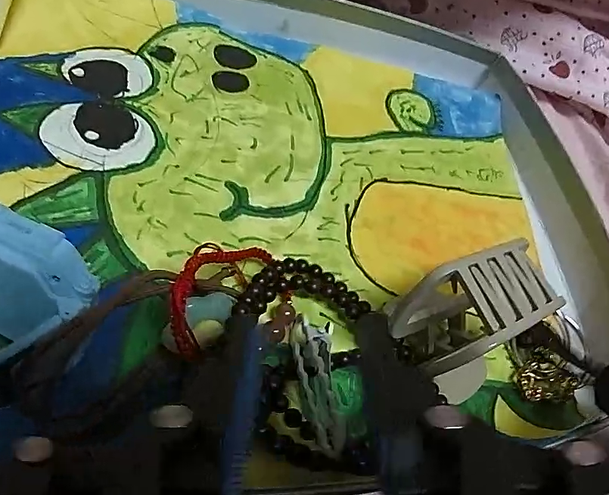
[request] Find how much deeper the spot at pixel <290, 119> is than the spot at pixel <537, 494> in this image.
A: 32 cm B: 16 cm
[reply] B: 16 cm
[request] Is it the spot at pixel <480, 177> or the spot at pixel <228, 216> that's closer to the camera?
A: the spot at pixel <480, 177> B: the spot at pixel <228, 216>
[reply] B: the spot at pixel <228, 216>
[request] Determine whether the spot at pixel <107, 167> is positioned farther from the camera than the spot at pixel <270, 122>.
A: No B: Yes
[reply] A: No
